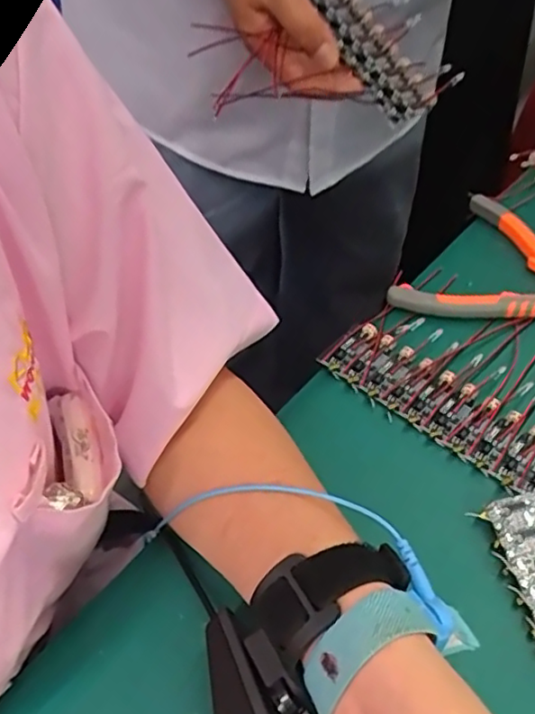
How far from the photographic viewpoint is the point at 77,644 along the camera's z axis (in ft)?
1.009

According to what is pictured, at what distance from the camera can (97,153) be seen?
0.784ft

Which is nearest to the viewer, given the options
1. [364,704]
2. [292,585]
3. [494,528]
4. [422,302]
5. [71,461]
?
[364,704]

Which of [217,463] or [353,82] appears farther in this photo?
[353,82]

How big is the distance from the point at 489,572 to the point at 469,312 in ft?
0.614

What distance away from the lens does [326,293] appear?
0.961m

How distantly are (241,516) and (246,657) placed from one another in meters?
0.059

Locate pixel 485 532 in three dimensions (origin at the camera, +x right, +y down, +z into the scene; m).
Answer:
(0.116, 0.094, 0.319)

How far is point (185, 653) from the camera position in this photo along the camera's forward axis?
295 mm

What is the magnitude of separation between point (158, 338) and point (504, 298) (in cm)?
26.0

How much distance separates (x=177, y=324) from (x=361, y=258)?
67.9cm

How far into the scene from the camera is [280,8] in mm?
416

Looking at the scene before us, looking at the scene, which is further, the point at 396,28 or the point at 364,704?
the point at 396,28

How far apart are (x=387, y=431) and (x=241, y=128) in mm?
387

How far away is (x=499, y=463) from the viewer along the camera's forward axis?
1.136 feet

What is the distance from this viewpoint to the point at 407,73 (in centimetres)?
48.1

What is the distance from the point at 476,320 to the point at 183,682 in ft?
0.962

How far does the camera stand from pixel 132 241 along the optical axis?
257 mm

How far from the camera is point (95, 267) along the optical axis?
0.253 m

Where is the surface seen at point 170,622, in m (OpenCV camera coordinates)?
(-0.049, 0.135, 0.305)

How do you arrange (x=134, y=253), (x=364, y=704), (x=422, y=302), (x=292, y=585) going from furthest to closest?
1. (x=422, y=302)
2. (x=134, y=253)
3. (x=292, y=585)
4. (x=364, y=704)

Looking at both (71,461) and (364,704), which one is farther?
(71,461)

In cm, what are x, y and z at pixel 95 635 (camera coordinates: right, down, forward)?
(-8.8, 14.3, 30.9)
